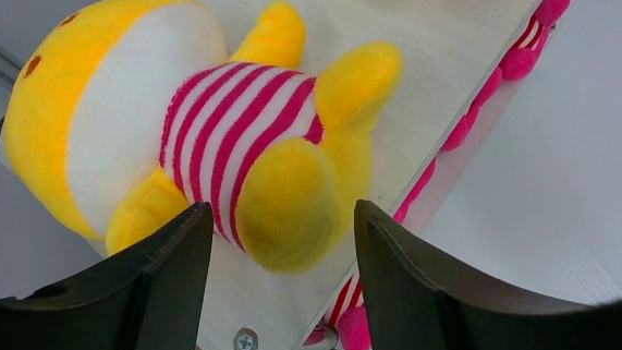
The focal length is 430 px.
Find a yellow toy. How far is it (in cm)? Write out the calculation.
Position in the image: (134, 121)
Opposite edges: (8, 107), (370, 147)
Apparent size = √((370 − 8)² + (147 − 107)²) = 364 px
Actual size ≈ 16.0 cm
Depth = focal length × actual size ÷ apparent size = 430 × 16.0 ÷ 364 = 18.9 cm
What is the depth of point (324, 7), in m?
0.265
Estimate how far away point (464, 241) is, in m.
0.515
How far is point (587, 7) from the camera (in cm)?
59.3
